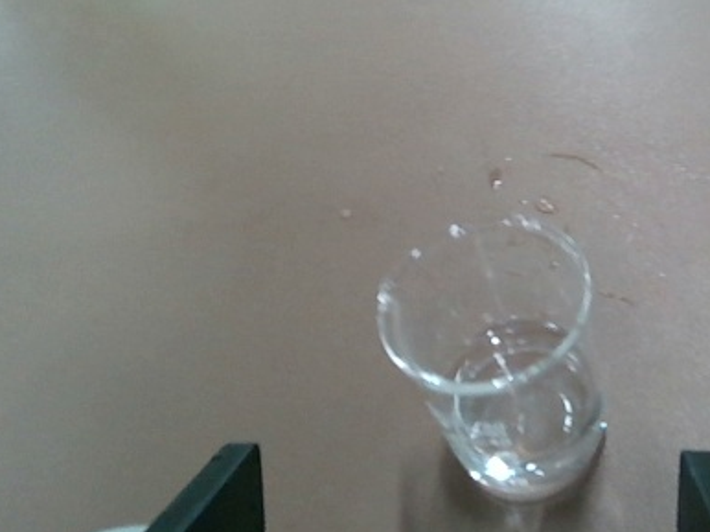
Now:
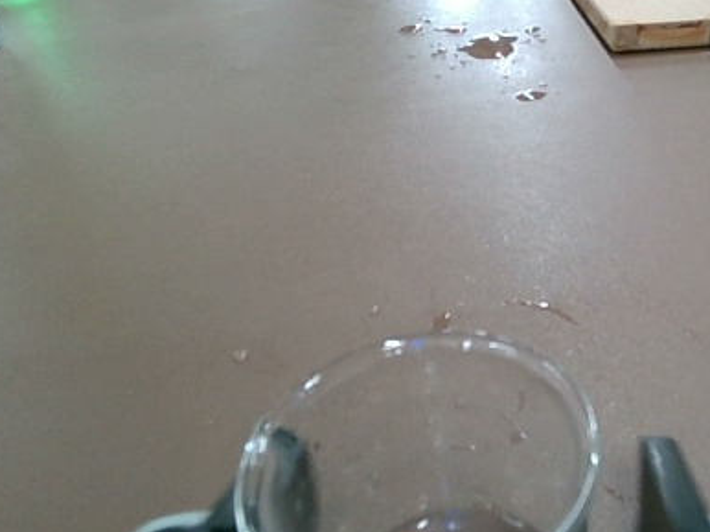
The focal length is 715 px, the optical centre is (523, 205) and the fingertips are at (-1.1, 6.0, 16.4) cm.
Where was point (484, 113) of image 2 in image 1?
out of view
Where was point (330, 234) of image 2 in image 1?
[396, 102]
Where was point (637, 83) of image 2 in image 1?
out of view
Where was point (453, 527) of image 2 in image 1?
[510, 332]
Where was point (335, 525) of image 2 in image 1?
[437, 333]
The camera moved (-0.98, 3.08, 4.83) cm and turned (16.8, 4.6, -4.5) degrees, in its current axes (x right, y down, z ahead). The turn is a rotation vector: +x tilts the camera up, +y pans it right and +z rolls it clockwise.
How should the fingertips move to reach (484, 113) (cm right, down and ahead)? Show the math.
Match in image 1: out of view, so can't triangulate
Estimated depth ≈ 36.1 cm
Right of the camera = (x − centre x) × depth / focal length = (484 − 523) × 36.1 / 715 = -2.0 cm
Down from the camera = (y − centre y) × depth / focal length = (113 − 205) × 36.1 / 715 = -4.6 cm
Offset = (right, down, depth) − fingertips = (-2.0, -4.6, 36.1) − (-1.1, 6.0, 16.4) = (-0.9, -10.6, 19.7) cm
Between the fingers? no
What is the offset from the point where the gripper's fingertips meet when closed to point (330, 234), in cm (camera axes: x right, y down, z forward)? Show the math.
Match in image 1: (396, 102)
Lens distortion: small
Corrected for the turn = (396, 102) rotated by (-16.8, -4.6, 4.5) degrees = (336, 301)
Shift in y = 301 − 234 = 67 px
Pixels from centre = 301 − 205 = 96 px
Depth = (focal length × move down − pixels from centre × move ahead) / shift = (715 × 3.08 − 96 × 4.83) / 67 = (2202.2 − 463.68) / 67 = 1738.52 / 67 = 25.9 cm
Right of the camera = (x − centre x) × depth / focal length = (330 − 523) × 25.9 / 715 = -7.0 cm
Down from the camera = (y − centre y) × depth / focal length = (234 − 205) × 25.9 / 715 = 1.1 cm
Offset = (right, down, depth) − fingertips = (-7.0, 1.1, 25.9) − (-1.1, 6.0, 16.4) = (-5.9, -4.9, 9.5) cm
Between the fingers? no
